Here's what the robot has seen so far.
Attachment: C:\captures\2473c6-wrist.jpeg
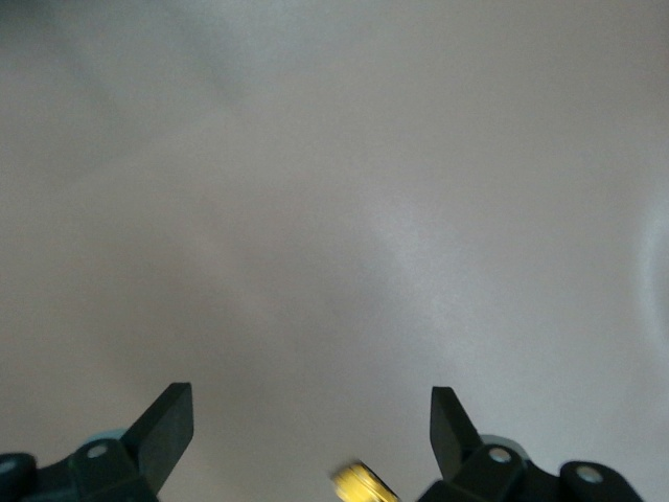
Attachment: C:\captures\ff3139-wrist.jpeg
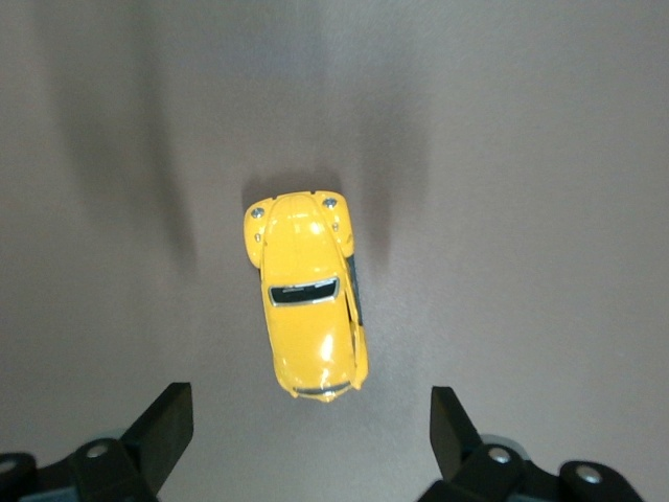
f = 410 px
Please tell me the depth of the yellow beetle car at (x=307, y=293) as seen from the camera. 6.8 inches
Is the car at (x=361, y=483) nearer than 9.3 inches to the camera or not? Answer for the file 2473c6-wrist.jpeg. No
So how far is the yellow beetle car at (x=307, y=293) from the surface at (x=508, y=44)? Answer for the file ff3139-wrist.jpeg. 5.5 inches
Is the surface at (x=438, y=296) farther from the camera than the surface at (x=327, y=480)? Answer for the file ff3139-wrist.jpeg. No
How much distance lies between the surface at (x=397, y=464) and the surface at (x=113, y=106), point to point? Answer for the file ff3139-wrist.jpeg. 9.8 inches
